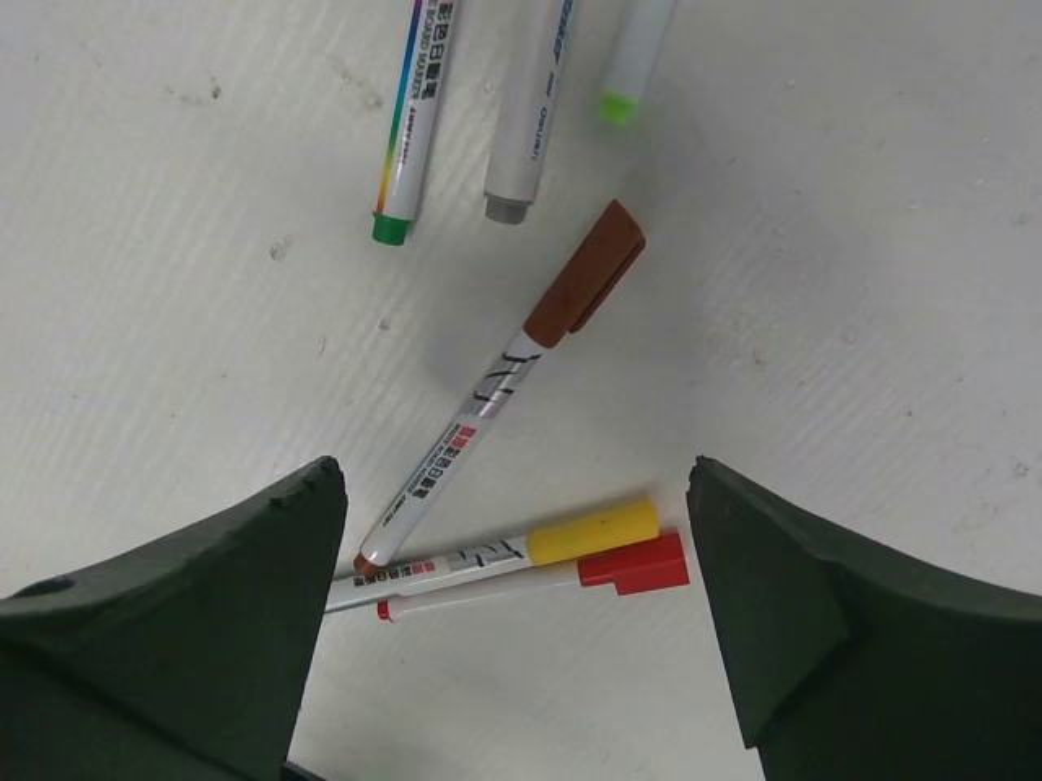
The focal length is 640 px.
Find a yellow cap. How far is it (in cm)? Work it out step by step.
Location: (627, 524)
Edge pixels: (530, 549), (656, 517)
Span in pixels = sqrt((656 - 530)**2 + (549 - 517)**2) = 130 px
Real span ~ 4.1 cm
Depth = focal length * real span / span in pixels = 640 * 4.1 / 130 = 20.2 cm
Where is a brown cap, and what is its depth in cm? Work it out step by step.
Location: (612, 244)
Edge pixels: (541, 343), (632, 218)
Span in pixels = sqrt((632 - 541)**2 + (343 - 218)**2) = 155 px
Real span ~ 4.1 cm
Depth = focal length * real span / span in pixels = 640 * 4.1 / 155 = 16.9 cm
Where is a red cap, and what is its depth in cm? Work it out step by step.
Location: (653, 565)
Edge pixels: (579, 579), (685, 557)
Span in pixels = sqrt((685 - 579)**2 + (579 - 557)**2) = 108 px
Real span ~ 3.4 cm
Depth = focal length * real span / span in pixels = 640 * 3.4 / 108 = 20.1 cm
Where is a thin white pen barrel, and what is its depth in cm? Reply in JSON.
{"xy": [508, 373], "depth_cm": 18.3}
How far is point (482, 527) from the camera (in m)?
0.21
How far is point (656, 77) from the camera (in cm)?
15.5
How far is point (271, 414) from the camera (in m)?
0.20
